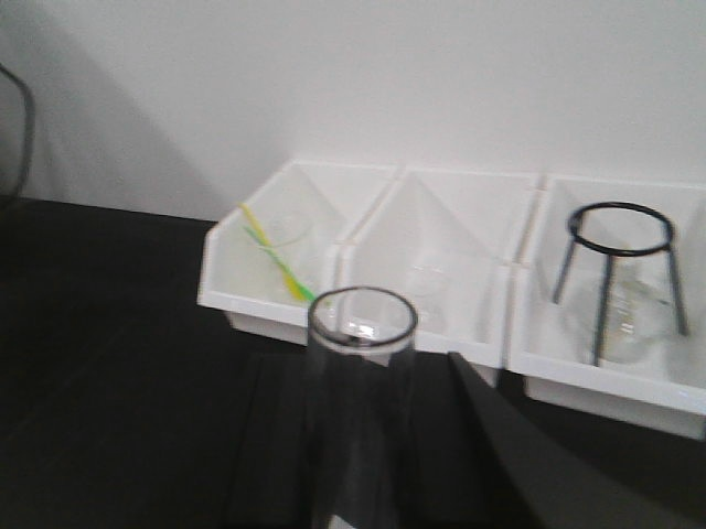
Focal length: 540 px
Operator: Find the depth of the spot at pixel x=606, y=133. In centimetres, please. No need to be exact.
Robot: 56 centimetres or so.
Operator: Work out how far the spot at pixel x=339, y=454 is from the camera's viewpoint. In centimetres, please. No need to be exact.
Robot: Roughly 9 centimetres.
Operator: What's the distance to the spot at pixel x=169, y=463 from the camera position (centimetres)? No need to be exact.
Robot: Approximately 49 centimetres.
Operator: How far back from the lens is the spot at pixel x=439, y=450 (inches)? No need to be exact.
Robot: Somewhere near 3 inches.
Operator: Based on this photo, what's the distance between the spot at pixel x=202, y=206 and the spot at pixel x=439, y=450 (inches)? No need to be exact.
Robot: They're about 32 inches apart.
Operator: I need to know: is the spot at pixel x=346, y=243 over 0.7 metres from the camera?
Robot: No.
